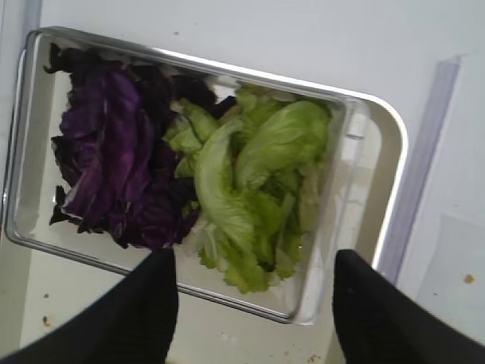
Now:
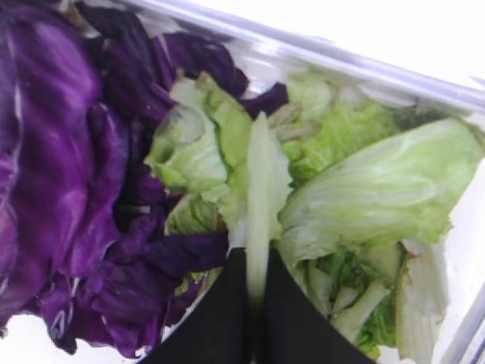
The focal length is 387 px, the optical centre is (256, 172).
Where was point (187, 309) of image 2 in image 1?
[190, 228]
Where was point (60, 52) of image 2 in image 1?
[123, 85]
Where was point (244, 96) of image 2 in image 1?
[213, 104]
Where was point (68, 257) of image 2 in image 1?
[124, 190]
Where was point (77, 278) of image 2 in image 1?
[129, 202]
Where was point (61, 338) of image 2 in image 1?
[120, 238]
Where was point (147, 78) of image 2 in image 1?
[164, 97]
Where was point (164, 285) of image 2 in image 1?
[175, 206]
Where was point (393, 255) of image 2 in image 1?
[295, 178]
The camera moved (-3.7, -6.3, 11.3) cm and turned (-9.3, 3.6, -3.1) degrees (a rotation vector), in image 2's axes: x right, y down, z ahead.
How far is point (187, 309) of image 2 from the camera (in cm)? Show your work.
Same point in image 1: (190, 228)
Lens distortion: small
Corrected for the turn = (190, 228) rotated by (9.3, -3.6, 3.1) degrees = (164, 161)
Disparity in y = 161 - 309 = -148 px
Pixels from centre = 161 - 172 = -11 px
Depth = (focal length * move down - pixels from centre * move ahead) / disparity = (387 * (-6.3) - (-11) * 11.3) / (-148) = (-2438.1 - (-124.3)) / (-148) = -2313.8 / (-148) = 15.6 cm
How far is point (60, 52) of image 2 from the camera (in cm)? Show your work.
Same point in image 1: (123, 85)
Lens distortion: small
Corrected for the turn = (123, 85) rotated by (9.3, -3.6, 3.1) degrees = (94, 4)
Disparity in y = 4 - 52 = -48 px
Pixels from centre = 4 - 172 = -168 px
Depth = (focal length * move down - pixels from centre * move ahead) / disparity = (387 * (-6.3) - (-168) * 11.3) / (-48) = (-2438.1 - (-1898.4)) / (-48) = -539.7 / (-48) = 11.2 cm
